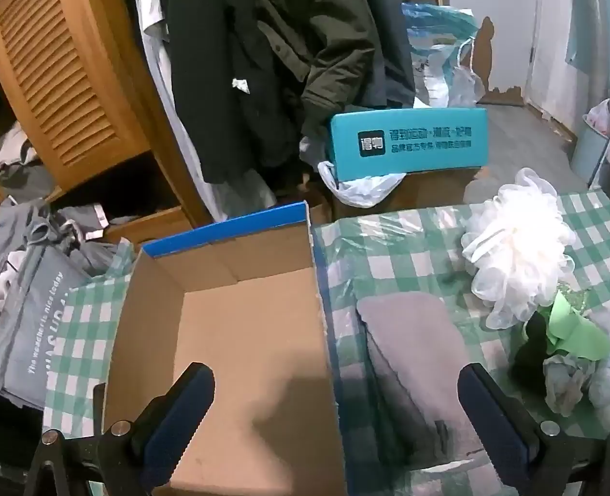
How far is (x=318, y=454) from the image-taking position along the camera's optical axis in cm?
24.3

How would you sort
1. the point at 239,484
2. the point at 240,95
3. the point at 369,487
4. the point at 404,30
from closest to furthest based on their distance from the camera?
the point at 369,487, the point at 239,484, the point at 404,30, the point at 240,95

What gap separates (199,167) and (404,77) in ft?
1.623

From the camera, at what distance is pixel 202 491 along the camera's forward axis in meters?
0.232

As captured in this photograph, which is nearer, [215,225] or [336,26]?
[215,225]

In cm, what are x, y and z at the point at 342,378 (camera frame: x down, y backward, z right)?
(13.6, -28.6, 3.7)

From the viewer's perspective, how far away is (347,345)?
12.11 inches

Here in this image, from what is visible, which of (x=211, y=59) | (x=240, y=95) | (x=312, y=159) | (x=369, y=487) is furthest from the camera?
(x=312, y=159)

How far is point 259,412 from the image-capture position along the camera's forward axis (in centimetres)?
28.6

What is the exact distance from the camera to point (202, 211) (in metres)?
0.860

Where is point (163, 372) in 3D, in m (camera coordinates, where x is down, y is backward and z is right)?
(0.148, -0.316, -0.181)

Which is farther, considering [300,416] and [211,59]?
[211,59]

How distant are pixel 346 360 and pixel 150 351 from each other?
0.232 meters

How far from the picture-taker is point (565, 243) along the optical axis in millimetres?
247

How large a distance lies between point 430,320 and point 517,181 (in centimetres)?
21.5

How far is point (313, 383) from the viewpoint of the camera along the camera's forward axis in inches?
11.67

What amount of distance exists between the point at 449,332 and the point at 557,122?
182.9cm

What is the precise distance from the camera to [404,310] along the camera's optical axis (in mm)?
299

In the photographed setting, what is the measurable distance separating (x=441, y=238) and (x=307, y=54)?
1.536 feet

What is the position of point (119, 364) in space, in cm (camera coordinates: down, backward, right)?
(11.4, -24.8, -19.9)

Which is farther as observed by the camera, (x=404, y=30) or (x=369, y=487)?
(x=404, y=30)

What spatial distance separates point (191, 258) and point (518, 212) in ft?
1.300

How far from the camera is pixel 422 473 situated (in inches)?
7.89
